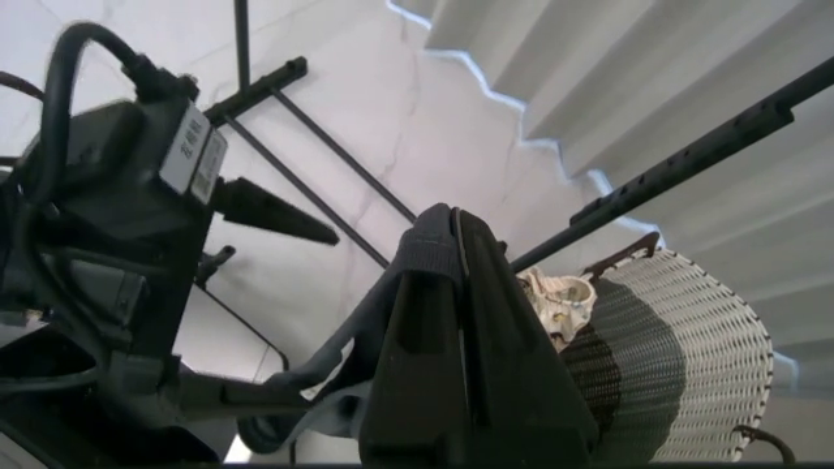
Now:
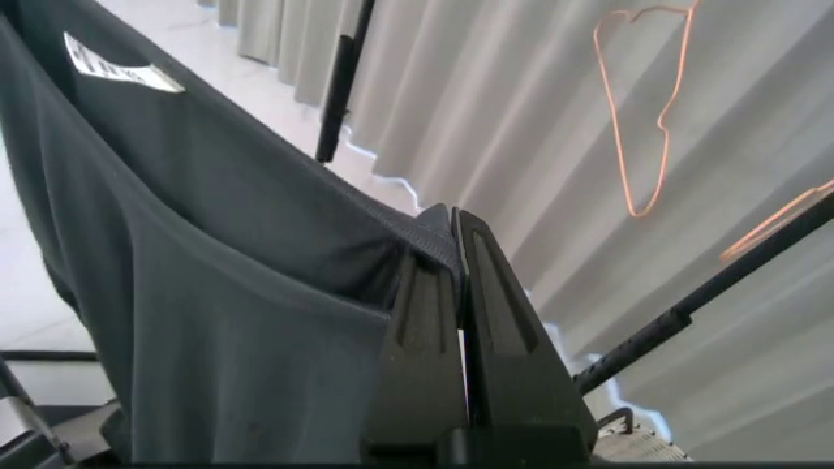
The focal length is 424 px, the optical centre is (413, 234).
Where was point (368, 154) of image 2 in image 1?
out of view
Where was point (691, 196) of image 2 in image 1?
out of view
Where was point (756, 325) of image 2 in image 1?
[795, 126]
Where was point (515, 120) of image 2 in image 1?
out of view
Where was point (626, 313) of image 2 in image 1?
[640, 122]
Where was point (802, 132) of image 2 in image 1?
out of view
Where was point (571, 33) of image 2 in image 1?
out of view
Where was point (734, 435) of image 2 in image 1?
[732, 243]
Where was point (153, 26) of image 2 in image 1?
out of view
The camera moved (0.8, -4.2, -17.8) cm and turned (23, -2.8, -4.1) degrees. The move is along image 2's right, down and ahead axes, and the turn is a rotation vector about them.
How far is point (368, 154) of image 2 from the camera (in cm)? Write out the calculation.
Match in image 1: out of view, so can't triangulate
Estimated depth ≈ 177.8 cm
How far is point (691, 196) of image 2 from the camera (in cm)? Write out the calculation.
Match in image 1: out of view, so can't triangulate
Estimated depth ≈ 102.0 cm
